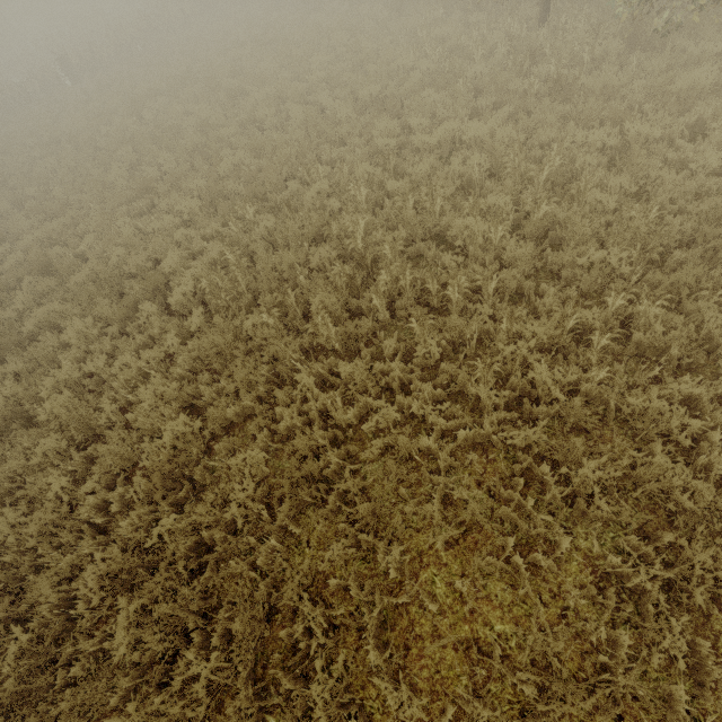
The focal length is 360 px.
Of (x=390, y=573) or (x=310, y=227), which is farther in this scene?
(x=310, y=227)

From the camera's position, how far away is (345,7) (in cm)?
1647

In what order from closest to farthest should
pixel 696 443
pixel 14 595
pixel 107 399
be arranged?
pixel 696 443
pixel 14 595
pixel 107 399

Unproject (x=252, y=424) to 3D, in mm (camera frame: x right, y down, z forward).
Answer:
(-1629, 954, 5402)

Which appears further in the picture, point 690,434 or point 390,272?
point 390,272

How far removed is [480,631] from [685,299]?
4385 mm

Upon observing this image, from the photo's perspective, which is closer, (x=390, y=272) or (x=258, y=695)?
(x=258, y=695)

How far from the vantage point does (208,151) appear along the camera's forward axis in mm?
10977

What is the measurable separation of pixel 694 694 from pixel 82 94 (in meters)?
30.8

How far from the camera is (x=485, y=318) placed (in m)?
5.12

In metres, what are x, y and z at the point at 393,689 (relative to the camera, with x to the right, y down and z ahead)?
(0.27, 2.73, 3.00)

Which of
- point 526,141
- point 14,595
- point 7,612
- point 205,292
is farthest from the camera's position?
point 526,141

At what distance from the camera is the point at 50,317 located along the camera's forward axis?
7.90 meters

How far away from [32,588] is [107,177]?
38.3 feet

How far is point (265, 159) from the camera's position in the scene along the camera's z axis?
31.2 feet

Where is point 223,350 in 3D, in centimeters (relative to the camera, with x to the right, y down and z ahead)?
(-234, -18, 615)

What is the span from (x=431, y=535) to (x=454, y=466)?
37.4 inches

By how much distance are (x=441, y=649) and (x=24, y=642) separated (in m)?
4.52

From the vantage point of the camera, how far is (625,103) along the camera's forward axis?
23.2ft

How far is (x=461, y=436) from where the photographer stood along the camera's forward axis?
4.30 meters

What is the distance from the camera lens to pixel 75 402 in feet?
18.9

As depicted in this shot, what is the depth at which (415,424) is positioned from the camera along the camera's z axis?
480 cm
